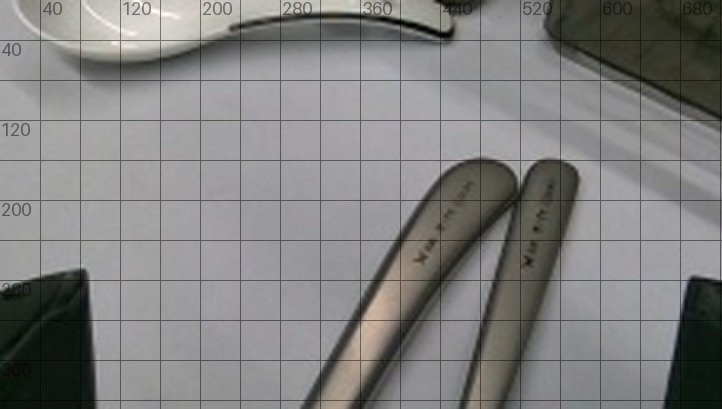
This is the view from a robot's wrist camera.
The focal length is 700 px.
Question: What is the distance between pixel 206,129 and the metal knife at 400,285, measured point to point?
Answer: 79 millimeters

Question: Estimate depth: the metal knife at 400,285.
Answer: 154 millimeters

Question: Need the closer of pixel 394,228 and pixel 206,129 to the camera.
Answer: Pixel 394,228

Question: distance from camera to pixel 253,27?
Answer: 214 millimeters

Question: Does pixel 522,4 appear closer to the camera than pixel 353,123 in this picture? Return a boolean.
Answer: False

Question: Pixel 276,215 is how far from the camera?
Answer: 175 millimeters

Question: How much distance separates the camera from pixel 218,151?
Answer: 191 millimeters

